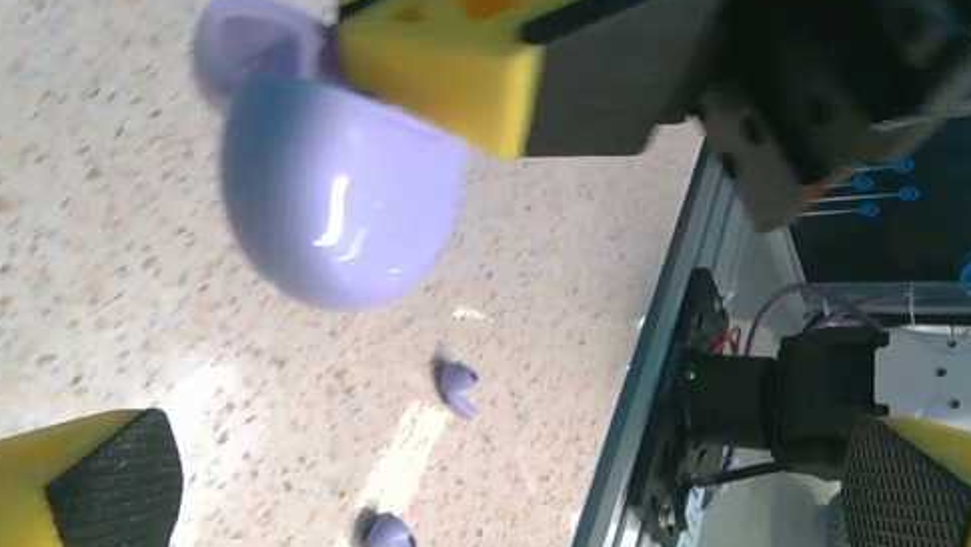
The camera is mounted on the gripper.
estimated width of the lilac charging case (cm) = 2.6
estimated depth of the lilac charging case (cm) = 11.1
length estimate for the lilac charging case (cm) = 4.9
